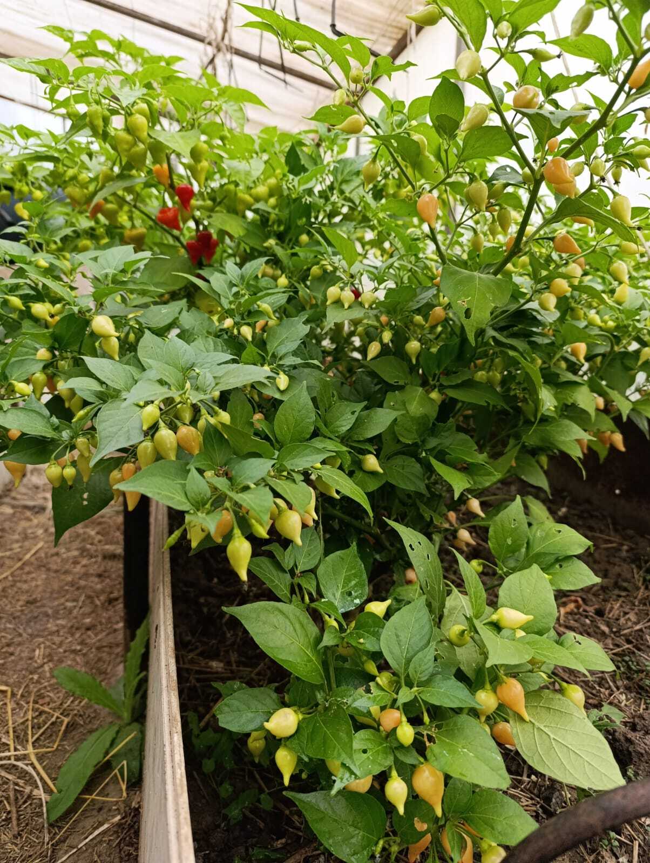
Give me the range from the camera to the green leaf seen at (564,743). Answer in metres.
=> about 0.379 metres
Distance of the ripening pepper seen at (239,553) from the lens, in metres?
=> about 0.345 metres
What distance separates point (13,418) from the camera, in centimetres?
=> about 41.8 centimetres
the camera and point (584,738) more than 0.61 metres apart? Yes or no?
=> no
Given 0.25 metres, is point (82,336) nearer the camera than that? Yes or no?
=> no
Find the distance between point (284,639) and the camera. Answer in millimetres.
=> about 384 millimetres
